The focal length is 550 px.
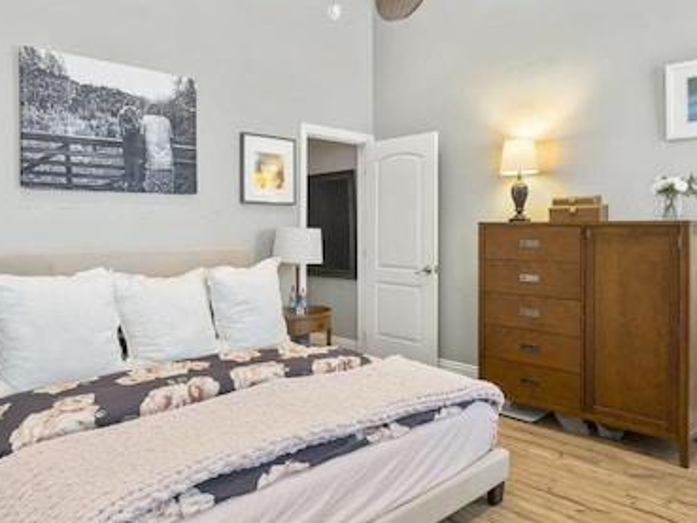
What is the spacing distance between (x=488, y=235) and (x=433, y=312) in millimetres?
971

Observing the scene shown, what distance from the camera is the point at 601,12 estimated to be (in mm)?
3789

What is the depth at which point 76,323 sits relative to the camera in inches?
93.8

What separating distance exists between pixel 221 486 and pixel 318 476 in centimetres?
35

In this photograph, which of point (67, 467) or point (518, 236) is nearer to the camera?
point (67, 467)

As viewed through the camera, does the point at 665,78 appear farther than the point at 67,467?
Yes

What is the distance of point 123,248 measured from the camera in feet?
10.9

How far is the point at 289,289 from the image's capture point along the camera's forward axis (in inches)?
178

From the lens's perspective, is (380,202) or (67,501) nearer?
(67,501)

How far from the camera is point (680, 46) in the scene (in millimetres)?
3508

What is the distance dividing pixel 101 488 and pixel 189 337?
1392 millimetres

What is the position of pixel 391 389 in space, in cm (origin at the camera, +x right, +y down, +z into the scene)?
(16, 52, 231)

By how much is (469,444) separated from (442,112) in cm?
299

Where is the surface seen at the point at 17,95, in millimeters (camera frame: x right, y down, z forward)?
(-1850, -930, 2844)

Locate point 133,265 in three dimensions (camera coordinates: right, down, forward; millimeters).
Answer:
(-1357, 20, 3317)

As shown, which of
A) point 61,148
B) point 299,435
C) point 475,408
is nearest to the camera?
point 299,435

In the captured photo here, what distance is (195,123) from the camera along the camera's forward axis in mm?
3686

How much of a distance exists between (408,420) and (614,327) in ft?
5.80

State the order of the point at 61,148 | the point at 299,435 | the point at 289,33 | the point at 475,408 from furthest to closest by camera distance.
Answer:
the point at 289,33 > the point at 61,148 > the point at 475,408 > the point at 299,435

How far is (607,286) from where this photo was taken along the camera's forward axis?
3392mm

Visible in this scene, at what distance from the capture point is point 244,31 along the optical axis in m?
3.98

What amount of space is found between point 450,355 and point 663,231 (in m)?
2.00

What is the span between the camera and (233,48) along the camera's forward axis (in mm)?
3919
